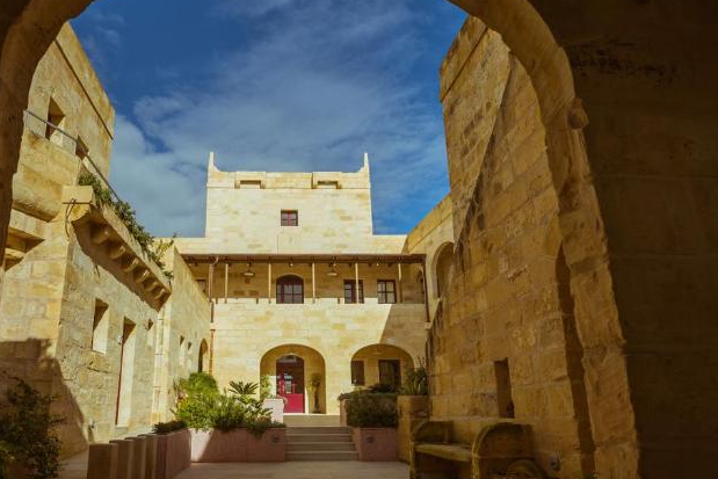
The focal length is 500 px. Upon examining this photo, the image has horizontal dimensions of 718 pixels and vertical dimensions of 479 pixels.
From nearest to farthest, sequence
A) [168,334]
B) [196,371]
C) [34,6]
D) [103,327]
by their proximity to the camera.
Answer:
1. [34,6]
2. [103,327]
3. [168,334]
4. [196,371]

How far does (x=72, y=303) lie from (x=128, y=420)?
10.9 feet

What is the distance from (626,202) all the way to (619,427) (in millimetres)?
758

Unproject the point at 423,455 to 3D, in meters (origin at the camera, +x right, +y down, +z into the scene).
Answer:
(0.75, 2.65, 6.10)

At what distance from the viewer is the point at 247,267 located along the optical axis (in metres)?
20.3

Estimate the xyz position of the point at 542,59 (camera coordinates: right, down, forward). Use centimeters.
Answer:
(71, -71, 219)

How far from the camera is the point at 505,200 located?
5.57 m

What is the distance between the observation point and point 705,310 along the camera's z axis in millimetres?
1840

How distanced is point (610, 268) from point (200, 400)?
799cm

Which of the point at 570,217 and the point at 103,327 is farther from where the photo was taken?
the point at 103,327

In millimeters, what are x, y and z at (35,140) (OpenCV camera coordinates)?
(-4682, -1421, 6649)

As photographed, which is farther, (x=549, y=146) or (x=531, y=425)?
(x=531, y=425)

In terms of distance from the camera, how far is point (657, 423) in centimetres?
167

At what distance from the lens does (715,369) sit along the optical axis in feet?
5.85

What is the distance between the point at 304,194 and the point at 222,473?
18.0 metres

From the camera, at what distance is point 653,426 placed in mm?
1667

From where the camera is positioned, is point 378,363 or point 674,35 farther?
point 378,363

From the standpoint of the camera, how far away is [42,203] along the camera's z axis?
6.50 meters

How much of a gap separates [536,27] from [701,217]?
3.03 ft

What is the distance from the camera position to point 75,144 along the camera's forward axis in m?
9.50

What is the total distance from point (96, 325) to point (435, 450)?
603 cm

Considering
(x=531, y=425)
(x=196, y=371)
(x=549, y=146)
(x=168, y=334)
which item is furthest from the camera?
(x=196, y=371)

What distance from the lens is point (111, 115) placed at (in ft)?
39.7
